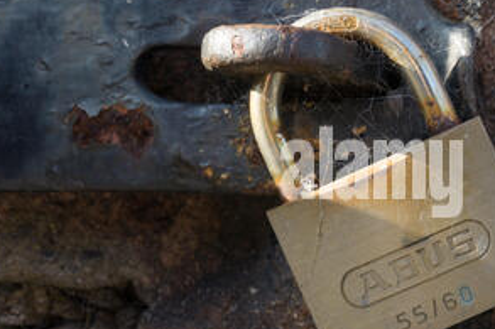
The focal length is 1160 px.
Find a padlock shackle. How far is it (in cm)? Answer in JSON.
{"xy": [387, 46], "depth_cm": 29.5}
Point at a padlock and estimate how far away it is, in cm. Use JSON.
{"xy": [399, 225], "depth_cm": 29.9}
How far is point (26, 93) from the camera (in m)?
0.323
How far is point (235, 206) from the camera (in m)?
0.343
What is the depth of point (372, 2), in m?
0.310
